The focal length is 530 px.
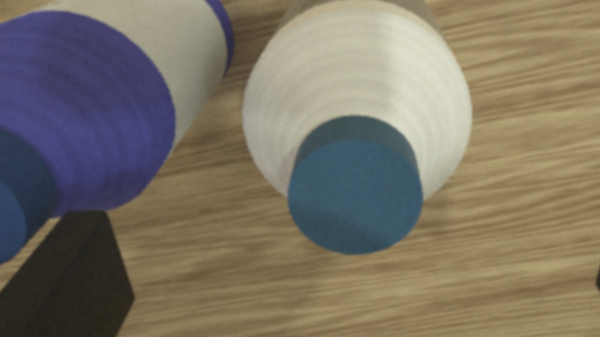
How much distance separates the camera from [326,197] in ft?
0.38

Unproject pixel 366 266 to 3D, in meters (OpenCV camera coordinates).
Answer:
(0.037, 0.055, 0.291)

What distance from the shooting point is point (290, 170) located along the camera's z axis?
0.447 feet

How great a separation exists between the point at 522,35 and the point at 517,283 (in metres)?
0.14

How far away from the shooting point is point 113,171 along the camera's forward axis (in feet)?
0.47

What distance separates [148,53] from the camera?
157mm

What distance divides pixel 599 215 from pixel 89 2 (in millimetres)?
249

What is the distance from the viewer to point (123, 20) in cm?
16.1

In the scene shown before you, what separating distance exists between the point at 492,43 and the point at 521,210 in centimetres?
9.2

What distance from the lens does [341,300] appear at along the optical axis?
304mm

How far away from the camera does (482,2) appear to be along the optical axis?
0.22 m

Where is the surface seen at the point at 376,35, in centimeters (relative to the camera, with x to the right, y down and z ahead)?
(1.9, -3.3, 13.1)

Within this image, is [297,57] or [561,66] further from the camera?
[561,66]

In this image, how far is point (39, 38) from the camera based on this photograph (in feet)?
0.46

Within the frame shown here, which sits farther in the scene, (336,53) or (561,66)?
(561,66)

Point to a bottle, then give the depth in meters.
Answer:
[357,107], 0.123 meters

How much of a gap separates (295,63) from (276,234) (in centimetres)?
16.4
